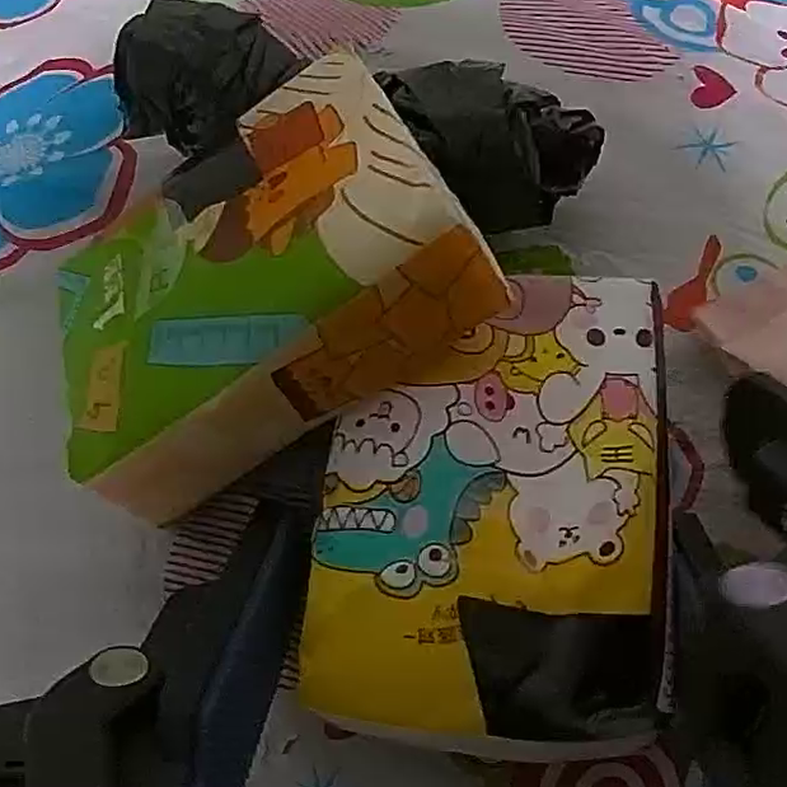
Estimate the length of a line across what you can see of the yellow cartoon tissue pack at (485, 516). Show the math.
Real span ≈ 4.7 cm
Endpoints: (319, 516), (665, 516)
Span in the image = 665 - 319 = 346 px
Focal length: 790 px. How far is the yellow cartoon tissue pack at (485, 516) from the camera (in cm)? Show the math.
Depth = focal length · real span / span in the image = 790 · 4.7 / 346 = 10.7 cm
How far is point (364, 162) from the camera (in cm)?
11.1
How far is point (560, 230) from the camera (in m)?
0.170
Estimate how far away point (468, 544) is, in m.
0.100
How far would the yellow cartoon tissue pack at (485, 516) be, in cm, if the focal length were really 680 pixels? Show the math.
Depth = focal length · real span / span in the image = 680 · 4.7 / 346 = 9.2 cm
